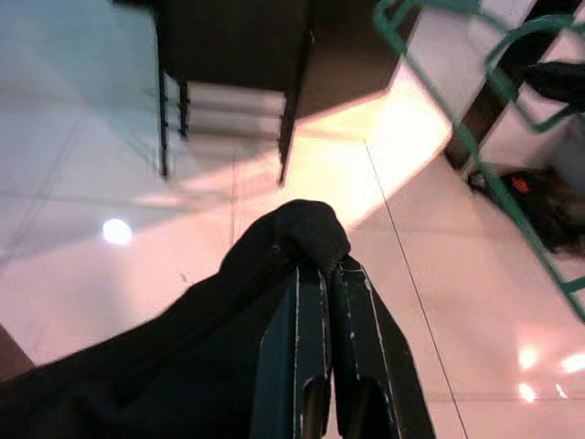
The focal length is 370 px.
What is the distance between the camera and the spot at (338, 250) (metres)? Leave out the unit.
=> 0.097
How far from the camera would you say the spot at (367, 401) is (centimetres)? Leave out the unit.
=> 6.7
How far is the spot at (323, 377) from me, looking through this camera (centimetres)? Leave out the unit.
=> 6.6
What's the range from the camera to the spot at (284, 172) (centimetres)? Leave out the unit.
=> 120.3
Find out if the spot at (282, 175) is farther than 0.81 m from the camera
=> yes
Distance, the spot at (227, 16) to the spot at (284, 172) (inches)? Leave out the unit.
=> 19.2
